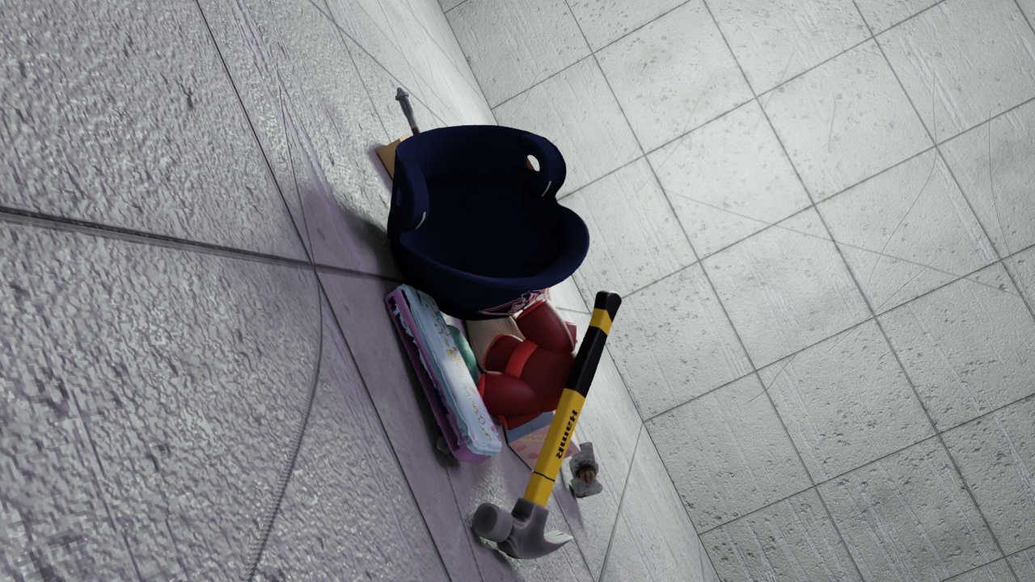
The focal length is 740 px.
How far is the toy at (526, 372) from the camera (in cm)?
95.4
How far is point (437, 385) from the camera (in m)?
0.80
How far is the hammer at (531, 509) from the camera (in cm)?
84.9
